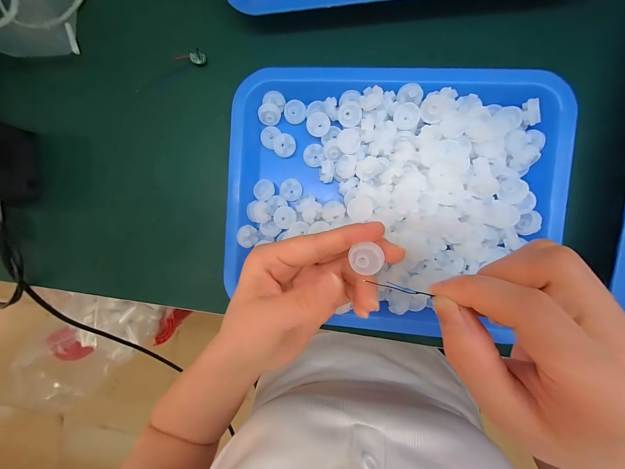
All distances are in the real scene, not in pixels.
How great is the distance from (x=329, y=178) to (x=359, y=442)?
0.212 m

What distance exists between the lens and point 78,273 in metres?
0.333

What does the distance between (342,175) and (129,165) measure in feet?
1.053

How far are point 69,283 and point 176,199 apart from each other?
184 mm

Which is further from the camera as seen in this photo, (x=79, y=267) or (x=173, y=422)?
(x=79, y=267)

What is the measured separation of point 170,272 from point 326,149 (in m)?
0.367

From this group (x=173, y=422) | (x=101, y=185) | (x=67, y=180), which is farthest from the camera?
(x=101, y=185)

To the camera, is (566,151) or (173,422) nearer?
(566,151)

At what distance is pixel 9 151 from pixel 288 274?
316 mm

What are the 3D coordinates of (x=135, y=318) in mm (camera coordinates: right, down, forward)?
(-411, 194, 611)

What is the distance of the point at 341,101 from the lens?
9.37 inches

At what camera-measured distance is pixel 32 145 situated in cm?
28.0

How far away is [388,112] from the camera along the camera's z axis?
8.86 inches

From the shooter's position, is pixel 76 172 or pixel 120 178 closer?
pixel 76 172

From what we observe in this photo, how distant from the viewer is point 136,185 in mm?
385

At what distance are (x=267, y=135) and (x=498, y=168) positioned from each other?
0.207 m

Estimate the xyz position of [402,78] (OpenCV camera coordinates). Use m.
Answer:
(0.088, -0.151, 0.255)

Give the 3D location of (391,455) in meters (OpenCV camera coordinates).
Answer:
(0.057, 0.159, 0.190)

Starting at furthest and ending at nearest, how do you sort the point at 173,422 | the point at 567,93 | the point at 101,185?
the point at 101,185 → the point at 173,422 → the point at 567,93

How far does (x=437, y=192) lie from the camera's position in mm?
205

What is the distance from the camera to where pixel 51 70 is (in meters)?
0.297

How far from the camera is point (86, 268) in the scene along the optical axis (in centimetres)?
34.0

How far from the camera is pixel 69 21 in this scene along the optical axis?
0.266 meters
